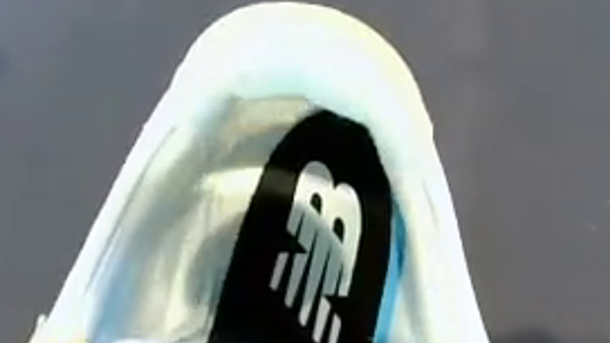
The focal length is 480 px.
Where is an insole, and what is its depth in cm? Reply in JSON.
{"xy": [301, 297], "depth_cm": 13.8}
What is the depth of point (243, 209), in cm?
13.4
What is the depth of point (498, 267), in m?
0.187
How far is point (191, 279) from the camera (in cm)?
13.1
